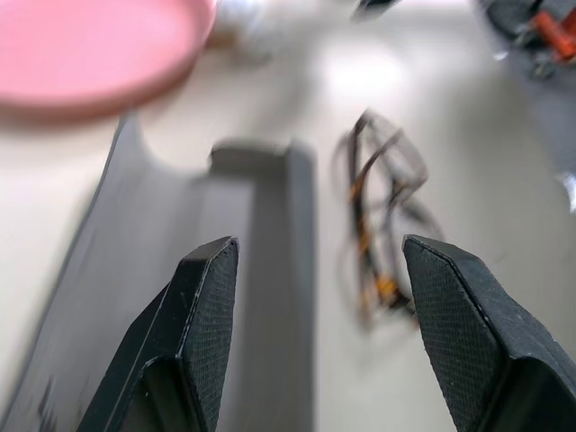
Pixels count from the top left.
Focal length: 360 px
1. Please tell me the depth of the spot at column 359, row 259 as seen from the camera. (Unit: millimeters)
206 millimeters or so.
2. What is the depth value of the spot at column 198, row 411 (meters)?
Looks like 0.063 meters.
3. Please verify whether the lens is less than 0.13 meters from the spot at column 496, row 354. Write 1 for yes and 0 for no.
1
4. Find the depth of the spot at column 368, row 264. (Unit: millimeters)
205 millimeters.
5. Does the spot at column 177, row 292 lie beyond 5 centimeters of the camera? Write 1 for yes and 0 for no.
1
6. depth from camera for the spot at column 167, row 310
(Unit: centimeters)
6.6 centimeters, roughly.
